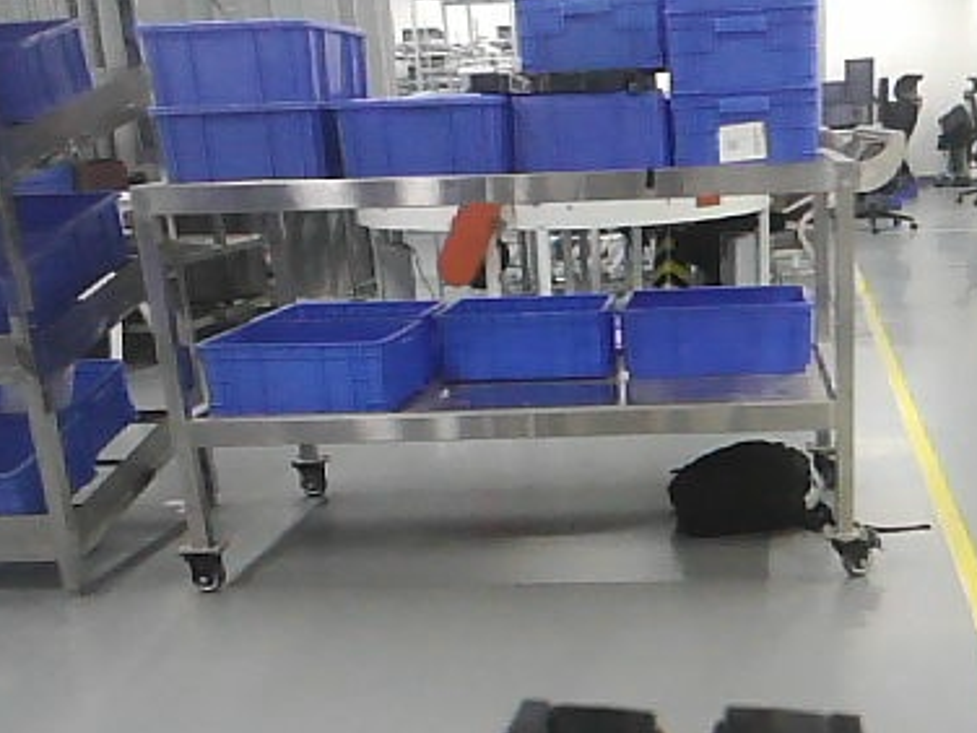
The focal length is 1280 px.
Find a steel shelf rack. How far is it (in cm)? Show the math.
Pixel: (757, 404)
Edge pixels: (167, 393), (853, 364)
Size in the image = √((853 - 167)² + (393 - 364)²) = 687 px
Actual size ≈ 139.8 cm
Depth = focal length × actual size / size in the image = 1280 × 139.8 / 687 = 260.5 cm
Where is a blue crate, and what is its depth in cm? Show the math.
Pixel: (206, 63)
Edge pixels: (149, 64), (365, 64)
Size in the image = 365 - 149 = 216 px
Actual size ≈ 43.8 cm
Depth = focal length × actual size / size in the image = 1280 × 43.8 / 216 = 259.6 cm
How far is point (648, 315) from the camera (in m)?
2.915
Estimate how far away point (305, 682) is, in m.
2.276
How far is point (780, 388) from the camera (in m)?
2.777
